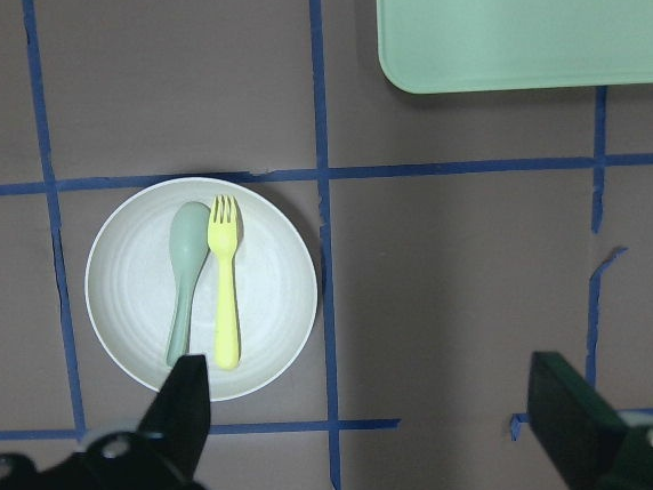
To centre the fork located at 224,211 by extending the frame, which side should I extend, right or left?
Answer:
left
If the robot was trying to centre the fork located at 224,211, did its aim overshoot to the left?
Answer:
no
